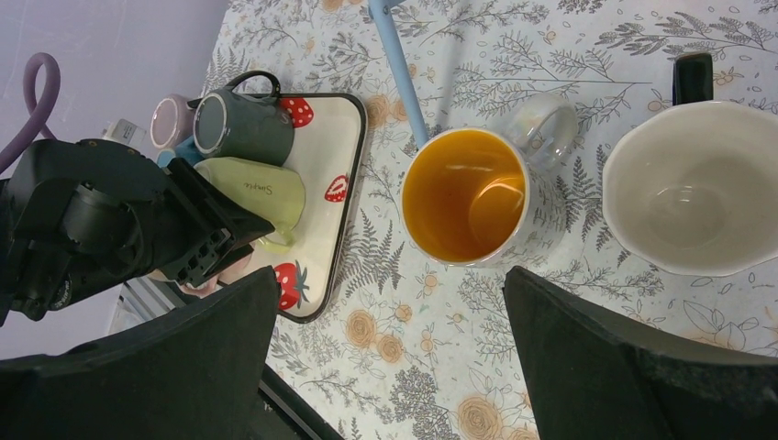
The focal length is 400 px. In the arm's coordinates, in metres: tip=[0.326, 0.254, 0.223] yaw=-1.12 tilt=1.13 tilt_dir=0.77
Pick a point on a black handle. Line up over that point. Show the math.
Black handle: pixel (693, 80)
Spot straight below the gripper: (540, 279)
Error right in the image ≈ 0.107 m
Error up in the image ≈ 0.098 m
Image right, in the arm's axes = (cos(yaw), sin(yaw)) = (cos(-1.12), sin(-1.12)) = (0.436, -0.900)
Image up, in the arm's axes = (-sin(yaw), cos(yaw)) = (0.900, 0.436)
Move = error right × image right + error up × image up = 0.107 × (0.436, -0.900) + 0.098 × (0.900, 0.436) = (0.135, -0.054) m
Target = tip + move = (0.326, 0.254) + (0.135, -0.054) = (0.461, 0.200) m
Distance to move = √(0.135² + (-0.054)²) = 0.145 m
Lined up already (within 0.02 m)? 0.145 ≥ 0.02, so no
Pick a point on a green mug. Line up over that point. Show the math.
Green mug: pixel (251, 188)
Spot straight below the gripper: (540, 279)
Error right in the image ≈ -0.279 m
Error up in the image ≈ 0.104 m
Image right, in the arm's axes = (cos(yaw), sin(yaw)) = (cos(-1.12), sin(-1.12)) = (0.436, -0.900)
Image up, in the arm's axes = (-sin(yaw), cos(yaw)) = (0.900, 0.436)
Move = error right × image right + error up × image up = -0.279 × (0.436, -0.900) + 0.104 × (0.900, 0.436) = (-0.028, 0.296) m
Target = tip + move = (0.326, 0.254) + (-0.028, 0.296) = (0.298, 0.550) m
Distance to move = √((-0.028)² + 0.296²) = 0.297 m
Lined up already (within 0.02 m)? 0.297 ≥ 0.02, so no
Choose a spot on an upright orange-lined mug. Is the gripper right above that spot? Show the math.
Upright orange-lined mug: pixel (465, 194)
Spot straight below the gripper: (540, 279)
Error right in the image ≈ -0.047 m
Error up in the image ≈ 0.072 m
Image right, in the arm's axes = (cos(yaw), sin(yaw)) = (cos(-1.12), sin(-1.12)) = (0.436, -0.900)
Image up, in the arm's axes = (-sin(yaw), cos(yaw)) = (0.900, 0.436)
Move = error right × image right + error up × image up = -0.047 × (0.436, -0.900) + 0.072 × (0.900, 0.436) = (0.044, 0.074) m
Target = tip + move = (0.326, 0.254) + (0.044, 0.074) = (0.370, 0.328) m
Distance to move = √(0.044² + 0.074²) = 0.086 m
Lined up (within 0.02 m)? 0.086 ≥ 0.02, so no
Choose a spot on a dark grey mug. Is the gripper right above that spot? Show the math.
Dark grey mug: pixel (240, 124)
Spot straight below the gripper: (540, 279)
Error right in the image ≈ -0.295 m
Error up in the image ≈ 0.180 m
Image right, in the arm's axes = (cos(yaw), sin(yaw)) = (cos(-1.12), sin(-1.12)) = (0.436, -0.900)
Image up, in the arm's axes = (-sin(yaw), cos(yaw)) = (0.900, 0.436)
Move = error right × image right + error up × image up = -0.295 × (0.436, -0.900) + 0.180 × (0.900, 0.436) = (0.033, 0.344) m
Target = tip + move = (0.326, 0.254) + (0.033, 0.344) = (0.359, 0.598) m
Distance to move = √(0.033² + 0.344²) = 0.346 m
Lined up (within 0.02 m)? 0.346 ≥ 0.02, so no
